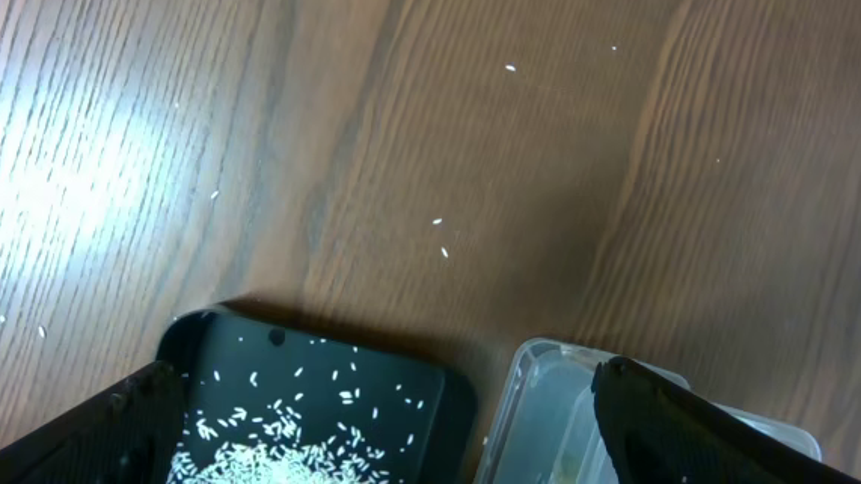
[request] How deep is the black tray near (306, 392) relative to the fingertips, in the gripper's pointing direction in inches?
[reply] About 6.3 in.
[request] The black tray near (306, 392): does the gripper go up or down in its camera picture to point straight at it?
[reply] Down.
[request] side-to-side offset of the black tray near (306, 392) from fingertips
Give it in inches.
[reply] 2.0 in to the left.
